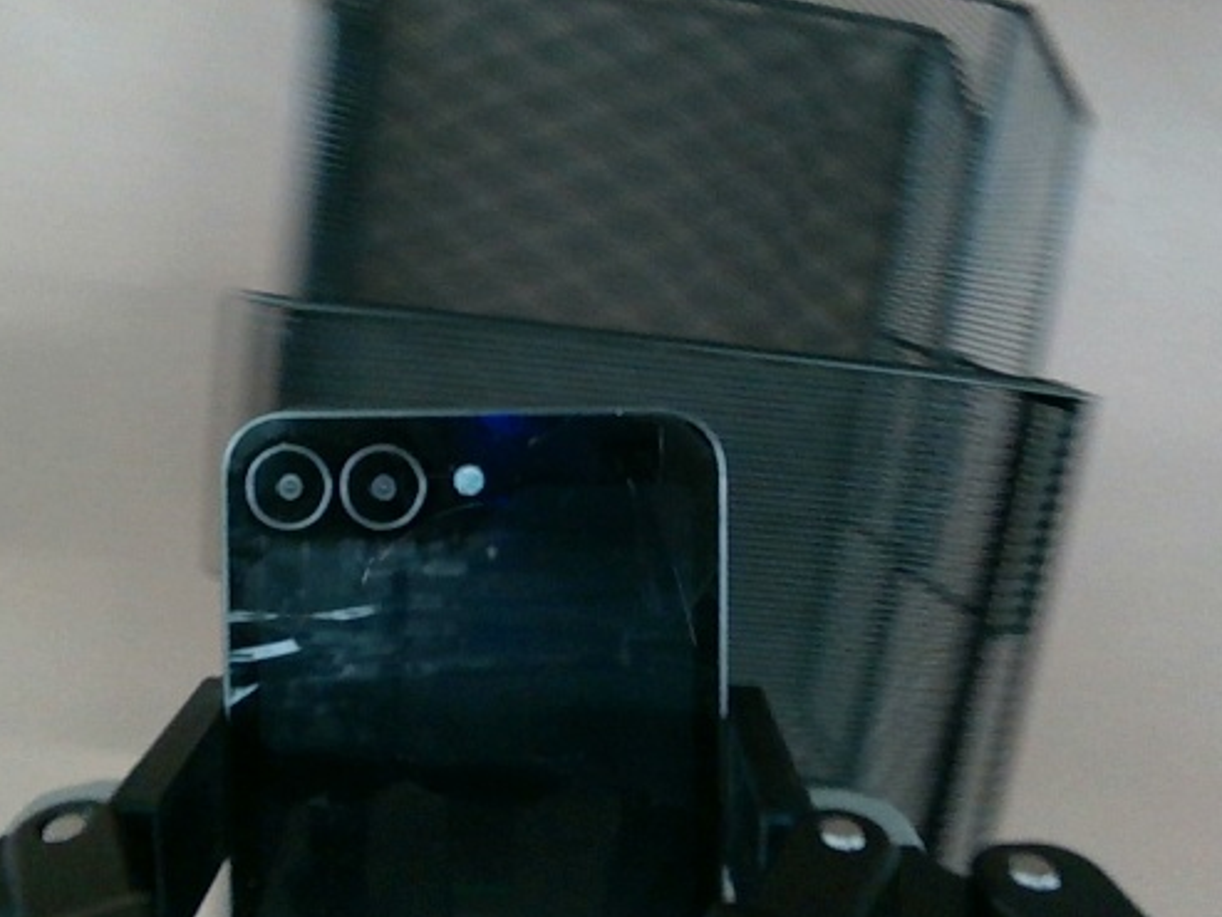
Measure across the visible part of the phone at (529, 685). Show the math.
Actual span ≈ 7.5 cm
Endpoints: (226, 689), (724, 683)
Span in pixels = √((724 - 226)² + (689 - 683)²) = 498 px
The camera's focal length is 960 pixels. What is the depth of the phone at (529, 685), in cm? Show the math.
Depth = focal length × actual span / span in pixels = 960 × 7.5 / 498 = 14.5 cm
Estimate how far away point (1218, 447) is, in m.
0.472
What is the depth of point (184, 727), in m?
0.136
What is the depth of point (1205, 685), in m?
0.494
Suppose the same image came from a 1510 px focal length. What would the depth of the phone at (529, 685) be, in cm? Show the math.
Depth = focal length × actual span / span in pixels = 1510 × 7.5 / 498 = 22.7 cm
